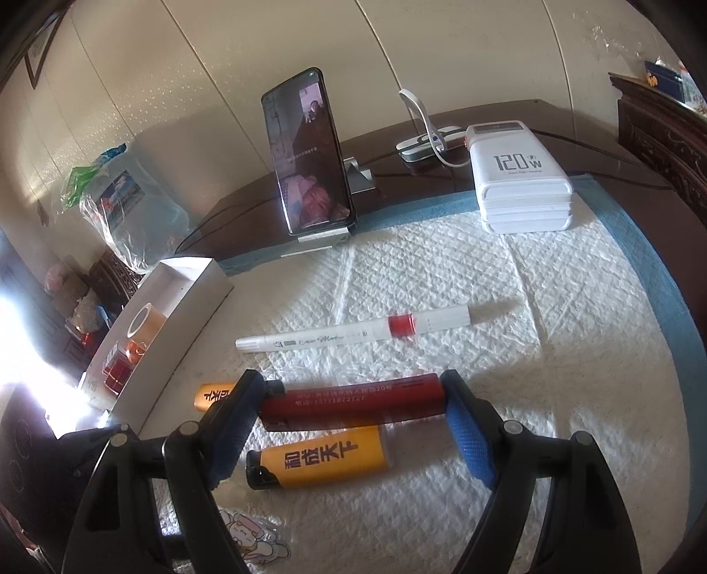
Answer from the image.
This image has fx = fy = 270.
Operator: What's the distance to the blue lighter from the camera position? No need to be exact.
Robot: The camera can't see the blue lighter from here.
Operator: How far away from the viewer does the red lighter sit? No need to be exact.
Robot: around 4 inches
